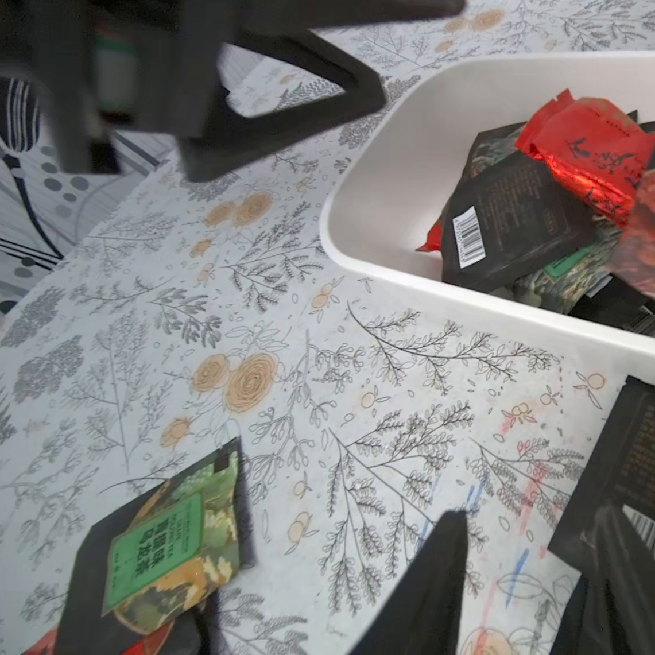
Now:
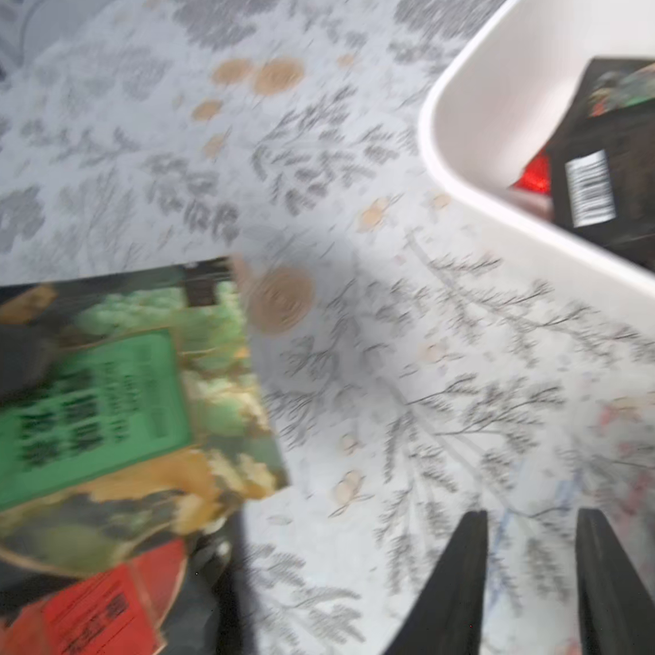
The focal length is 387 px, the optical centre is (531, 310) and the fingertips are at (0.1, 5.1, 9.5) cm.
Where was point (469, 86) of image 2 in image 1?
[365, 184]
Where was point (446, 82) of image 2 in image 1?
[339, 187]
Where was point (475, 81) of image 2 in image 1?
[371, 178]
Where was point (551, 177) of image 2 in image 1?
[443, 235]
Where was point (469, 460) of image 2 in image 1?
[395, 484]
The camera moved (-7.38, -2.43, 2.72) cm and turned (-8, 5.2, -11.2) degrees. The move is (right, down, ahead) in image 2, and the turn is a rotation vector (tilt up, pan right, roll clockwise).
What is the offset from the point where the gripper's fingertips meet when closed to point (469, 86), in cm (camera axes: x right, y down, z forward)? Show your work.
Match in image 1: (365, 184)
Lens distortion: small
Corrected for the turn = (365, 184) rotated by (8, -5.2, 11.2) degrees = (346, 76)
Parallax in x = 346 - 469 = -123 px
Pixels from centre = 346 - 531 = -185 px
Depth = (focal length · move right - pixels from centre · move ahead) / parallax = (387 · (-7.38) - (-185) · 2.72) / (-123) = (-2856.06 - (-503.2)) / (-123) = -2352.86 / (-123) = 19.1 cm
Right of the camera ≈ -3.1 cm
Down from the camera ≈ -10.3 cm
From the fingertips = (right, down, depth) - fingertips = (-3.1, -10.3, 19.1) - (0.1, 5.1, 9.5) = (-3.2, -15.4, 9.6) cm
Between the fingers? no
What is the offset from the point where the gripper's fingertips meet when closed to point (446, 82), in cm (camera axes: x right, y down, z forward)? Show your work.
Match in image 1: (339, 187)
Lens distortion: small
Corrected for the turn = (339, 187) rotated by (8, -5.2, 11.2) degrees = (316, 73)
Parallax in x = 316 - 446 = -130 px
Pixels from centre = 316 - 531 = -215 px
Depth = (focal length · move right - pixels from centre · move ahead) / parallax = (387 · (-7.38) - (-215) · 2.72) / (-130) = (-2856.06 - (-584.8)) / (-130) = -2271.26 / (-130) = 17.5 cm
Right of the camera ≈ -3.8 cm
Down from the camera ≈ -9.6 cm
From the fingertips = (right, down, depth) - fingertips = (-3.8, -9.6, 17.5) - (0.1, 5.1, 9.5) = (-3.9, -14.7, 8.0) cm
Between the fingers? no
